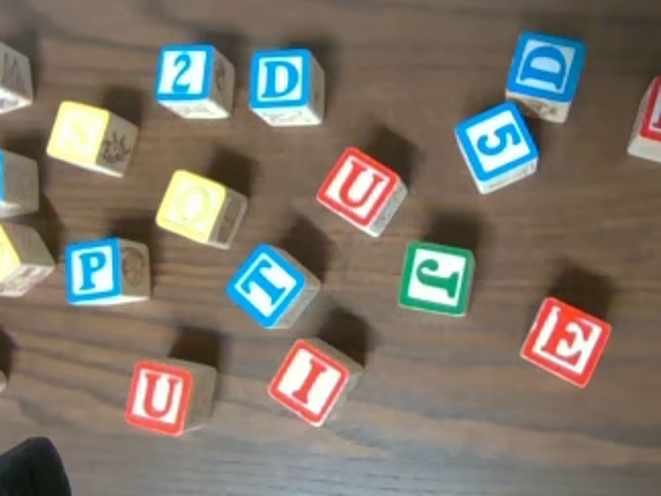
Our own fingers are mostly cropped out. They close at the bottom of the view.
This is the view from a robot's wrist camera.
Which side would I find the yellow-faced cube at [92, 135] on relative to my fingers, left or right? Left
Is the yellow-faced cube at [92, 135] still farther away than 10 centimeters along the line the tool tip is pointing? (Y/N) Y
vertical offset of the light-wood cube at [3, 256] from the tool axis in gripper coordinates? 83 millimeters down
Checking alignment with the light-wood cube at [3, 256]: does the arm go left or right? Left
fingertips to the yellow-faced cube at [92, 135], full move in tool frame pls 151 millimeters left, 26 millimeters down and 260 millimeters forward
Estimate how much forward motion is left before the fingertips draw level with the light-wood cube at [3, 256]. 233 millimeters
